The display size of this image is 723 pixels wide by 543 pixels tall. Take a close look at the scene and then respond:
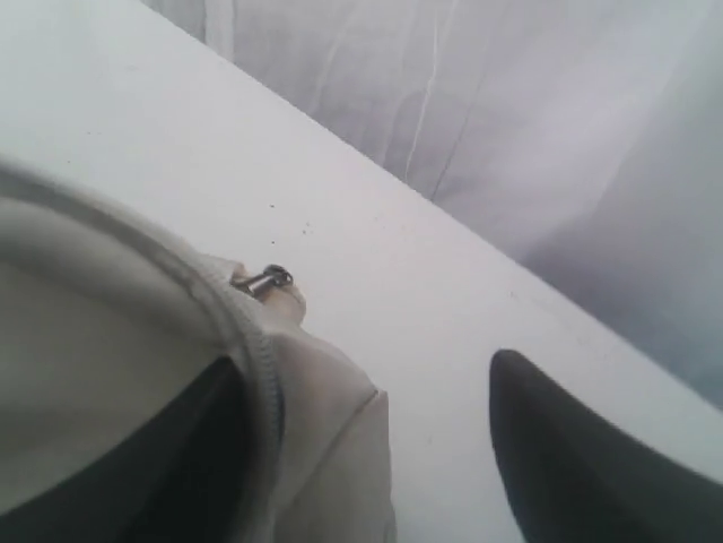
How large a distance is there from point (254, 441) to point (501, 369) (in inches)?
2.13

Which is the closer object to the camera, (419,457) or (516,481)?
(516,481)

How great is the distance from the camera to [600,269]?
0.57m

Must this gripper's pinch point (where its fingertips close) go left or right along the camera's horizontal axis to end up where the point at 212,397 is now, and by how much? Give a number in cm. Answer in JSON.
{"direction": "left", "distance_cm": 2.7}

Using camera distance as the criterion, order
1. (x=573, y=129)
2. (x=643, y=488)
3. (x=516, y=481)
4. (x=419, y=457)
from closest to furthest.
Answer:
(x=643, y=488), (x=516, y=481), (x=419, y=457), (x=573, y=129)

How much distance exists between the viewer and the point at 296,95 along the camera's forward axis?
0.79 meters

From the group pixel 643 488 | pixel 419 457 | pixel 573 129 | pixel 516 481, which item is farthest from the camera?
pixel 573 129

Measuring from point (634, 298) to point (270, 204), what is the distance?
37.4cm

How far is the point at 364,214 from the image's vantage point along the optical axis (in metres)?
0.56

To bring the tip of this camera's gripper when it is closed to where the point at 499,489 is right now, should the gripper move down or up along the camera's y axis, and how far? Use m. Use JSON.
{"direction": "down", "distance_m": 0.141}

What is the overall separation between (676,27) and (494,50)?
0.528 feet

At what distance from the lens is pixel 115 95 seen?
0.60 metres

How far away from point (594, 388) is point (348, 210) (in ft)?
0.91

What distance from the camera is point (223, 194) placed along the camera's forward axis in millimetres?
533

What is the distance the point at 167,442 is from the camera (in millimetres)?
83

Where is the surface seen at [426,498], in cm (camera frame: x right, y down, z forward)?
(4.5, 17.2, 38.3)

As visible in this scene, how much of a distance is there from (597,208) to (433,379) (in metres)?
0.24

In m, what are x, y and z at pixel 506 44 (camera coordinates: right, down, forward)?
(0.137, -0.188, 0.524)

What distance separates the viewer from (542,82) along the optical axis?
1.699 feet

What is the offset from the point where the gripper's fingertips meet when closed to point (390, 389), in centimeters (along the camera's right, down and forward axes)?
(2.2, 7.7, 31.1)

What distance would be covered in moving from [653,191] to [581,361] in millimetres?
163

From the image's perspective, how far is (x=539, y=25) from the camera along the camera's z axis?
493 millimetres

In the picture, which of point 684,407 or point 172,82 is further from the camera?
point 172,82

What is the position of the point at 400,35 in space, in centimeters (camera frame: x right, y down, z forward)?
(4.4, -23.0, 61.1)

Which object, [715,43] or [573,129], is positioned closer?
[715,43]

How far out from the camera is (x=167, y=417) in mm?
91

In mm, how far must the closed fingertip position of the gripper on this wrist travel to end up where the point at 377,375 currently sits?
324
